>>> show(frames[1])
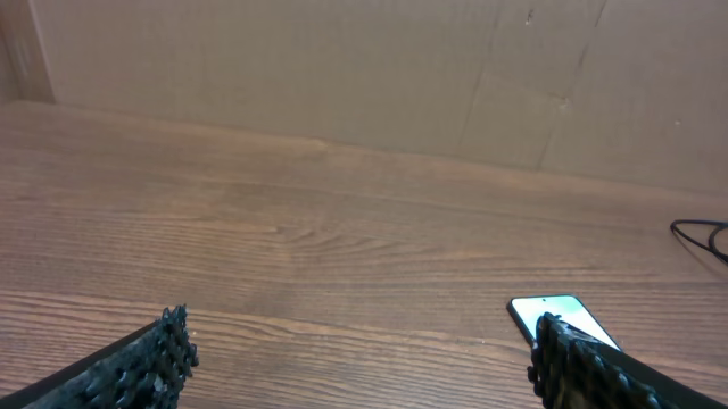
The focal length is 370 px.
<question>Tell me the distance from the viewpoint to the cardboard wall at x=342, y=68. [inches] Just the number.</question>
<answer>22.4</answer>
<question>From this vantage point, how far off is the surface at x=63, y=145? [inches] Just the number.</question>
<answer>19.3</answer>
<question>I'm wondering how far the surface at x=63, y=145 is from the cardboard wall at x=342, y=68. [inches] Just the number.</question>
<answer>15.8</answer>
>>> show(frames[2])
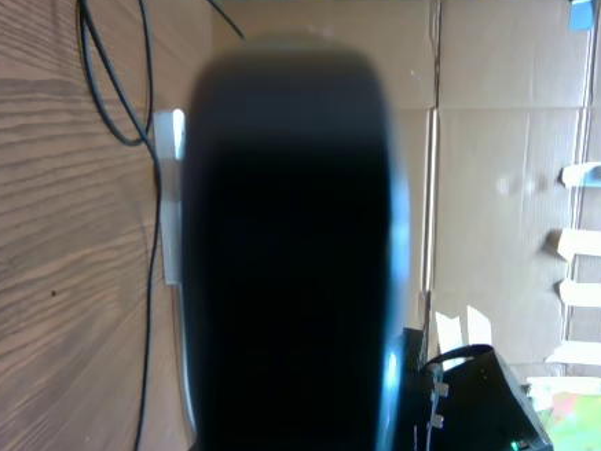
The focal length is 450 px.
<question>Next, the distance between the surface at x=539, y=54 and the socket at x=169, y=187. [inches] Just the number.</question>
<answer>31.9</answer>
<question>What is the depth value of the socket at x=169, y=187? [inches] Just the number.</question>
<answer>20.1</answer>
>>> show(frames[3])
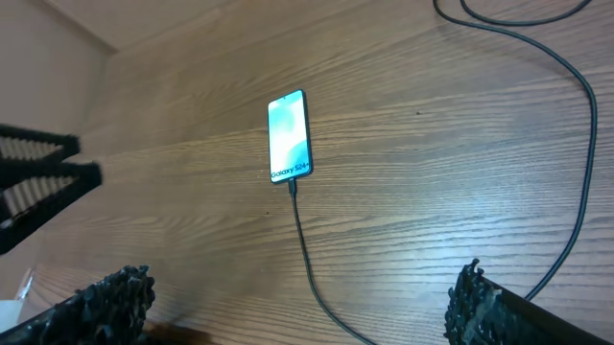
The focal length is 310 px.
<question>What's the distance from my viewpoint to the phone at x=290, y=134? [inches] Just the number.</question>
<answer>20.4</answer>
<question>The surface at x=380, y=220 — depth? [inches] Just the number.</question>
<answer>16.1</answer>
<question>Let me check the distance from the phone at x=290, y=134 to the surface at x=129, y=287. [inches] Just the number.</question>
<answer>17.6</answer>
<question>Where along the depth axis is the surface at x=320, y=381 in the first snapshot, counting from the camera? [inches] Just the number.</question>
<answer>10.4</answer>
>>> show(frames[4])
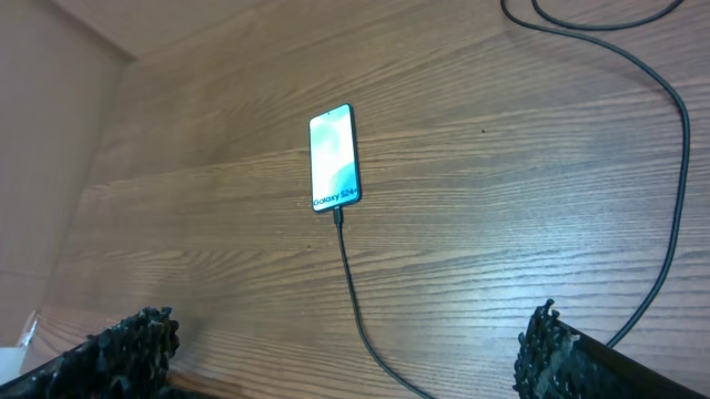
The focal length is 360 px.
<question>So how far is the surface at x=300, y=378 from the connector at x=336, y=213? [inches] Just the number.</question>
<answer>8.4</answer>
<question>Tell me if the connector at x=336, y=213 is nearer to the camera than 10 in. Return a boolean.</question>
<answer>False</answer>
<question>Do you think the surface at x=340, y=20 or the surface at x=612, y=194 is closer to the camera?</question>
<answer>surface at x=612, y=194</answer>
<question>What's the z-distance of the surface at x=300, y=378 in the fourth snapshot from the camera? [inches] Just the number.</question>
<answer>17.5</answer>
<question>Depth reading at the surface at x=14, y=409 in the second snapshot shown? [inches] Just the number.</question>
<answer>9.6</answer>
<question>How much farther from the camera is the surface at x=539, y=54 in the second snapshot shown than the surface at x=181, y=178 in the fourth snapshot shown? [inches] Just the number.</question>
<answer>8.1</answer>
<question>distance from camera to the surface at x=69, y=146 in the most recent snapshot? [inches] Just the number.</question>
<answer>35.9</answer>
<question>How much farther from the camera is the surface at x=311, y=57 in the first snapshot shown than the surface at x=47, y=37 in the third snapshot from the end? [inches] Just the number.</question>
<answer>10.9</answer>
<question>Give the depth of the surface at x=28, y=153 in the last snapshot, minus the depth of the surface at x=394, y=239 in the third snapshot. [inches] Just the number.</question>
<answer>17.8</answer>
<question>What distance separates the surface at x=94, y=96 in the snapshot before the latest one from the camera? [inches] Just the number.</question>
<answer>38.8</answer>
